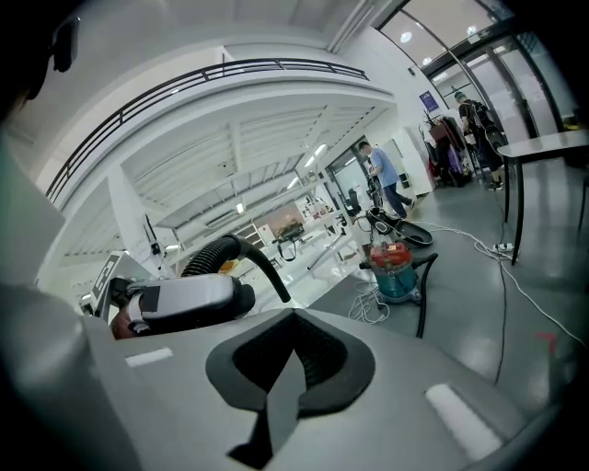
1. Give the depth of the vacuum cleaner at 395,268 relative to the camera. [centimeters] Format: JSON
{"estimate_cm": 82}
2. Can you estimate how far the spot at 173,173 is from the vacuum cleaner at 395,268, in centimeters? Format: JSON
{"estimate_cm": 326}
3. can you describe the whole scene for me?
a grey surface with a black-rimmed opening fills the foreground, next to a silver and black device with a ribbed black hose. behind it is a white room with a railed balcony above, a grey floor with cables running across it, and a red and teal vacuum. a person in a blue top stands in the back, and another in dark clothes is near a rack of clothes by the glass doors.
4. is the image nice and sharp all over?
no, it's a bit soft and grainy, with fisheye distortion and dark corners.
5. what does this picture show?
it's a wide-angle view of a bright white workshop-like room, with robot hardware up close, a red and teal vacuum cleaner on the floor and two people further back.
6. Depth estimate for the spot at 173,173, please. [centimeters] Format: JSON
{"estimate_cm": 186}
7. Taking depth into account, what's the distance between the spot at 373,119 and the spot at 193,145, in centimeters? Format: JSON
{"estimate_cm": 474}
